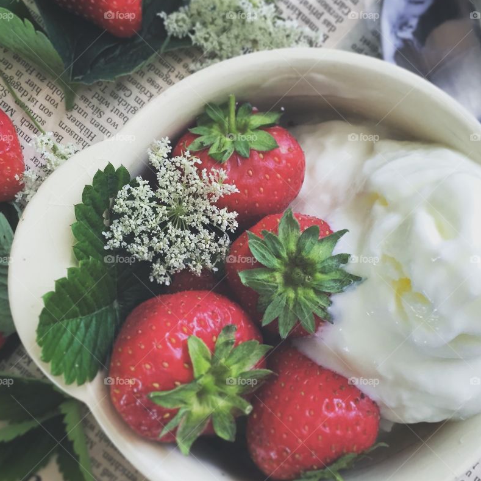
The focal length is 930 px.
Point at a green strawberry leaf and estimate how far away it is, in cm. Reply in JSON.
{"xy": [92, 289], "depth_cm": 20.5}
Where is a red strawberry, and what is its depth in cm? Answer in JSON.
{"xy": [172, 359], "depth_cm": 19.4}
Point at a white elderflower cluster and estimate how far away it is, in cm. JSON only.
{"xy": [173, 216], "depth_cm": 21.6}
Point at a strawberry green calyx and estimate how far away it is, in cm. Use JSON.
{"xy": [296, 274], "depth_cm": 20.2}
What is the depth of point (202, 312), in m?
0.201
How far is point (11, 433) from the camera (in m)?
0.234
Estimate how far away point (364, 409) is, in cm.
20.7
